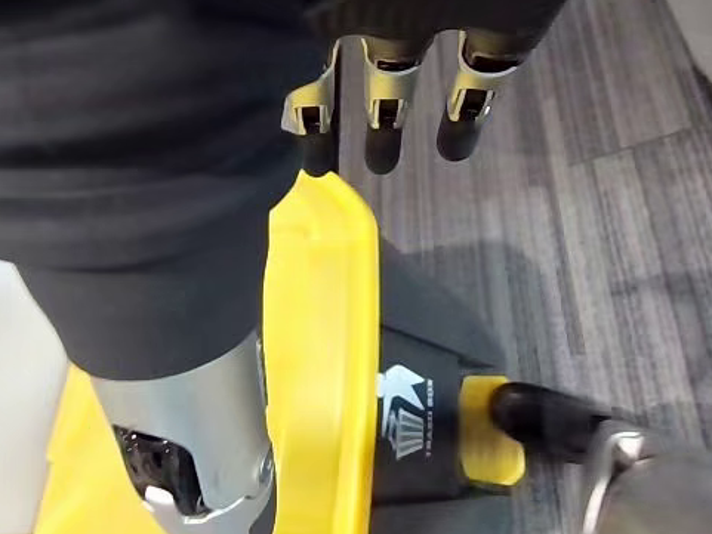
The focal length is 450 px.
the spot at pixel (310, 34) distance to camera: 2.4 inches.
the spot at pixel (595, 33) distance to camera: 27.4 inches.
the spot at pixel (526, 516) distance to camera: 21.9 inches.
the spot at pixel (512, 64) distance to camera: 5.0 inches.
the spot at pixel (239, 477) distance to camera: 3.1 inches.
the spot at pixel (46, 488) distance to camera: 14.5 inches.
